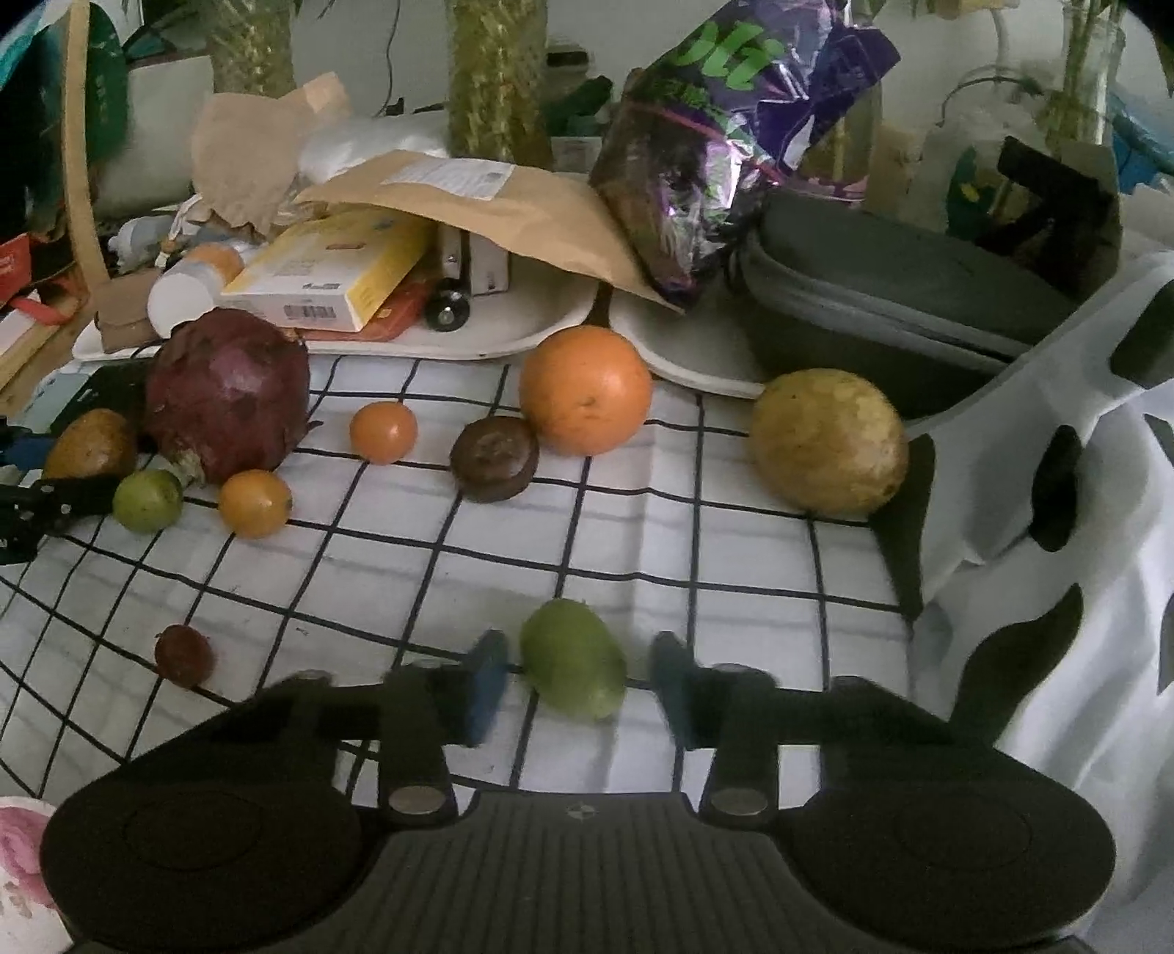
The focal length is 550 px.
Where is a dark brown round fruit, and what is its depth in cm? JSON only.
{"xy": [495, 452], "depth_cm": 20.1}
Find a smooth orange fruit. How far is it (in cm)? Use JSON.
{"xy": [585, 382], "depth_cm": 19.3}
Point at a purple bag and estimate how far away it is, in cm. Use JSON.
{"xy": [723, 117], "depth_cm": 21.1}
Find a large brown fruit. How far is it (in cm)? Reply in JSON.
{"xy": [230, 379], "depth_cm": 17.4}
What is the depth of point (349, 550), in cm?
19.5
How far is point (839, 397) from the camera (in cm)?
17.8
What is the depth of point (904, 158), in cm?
38.5
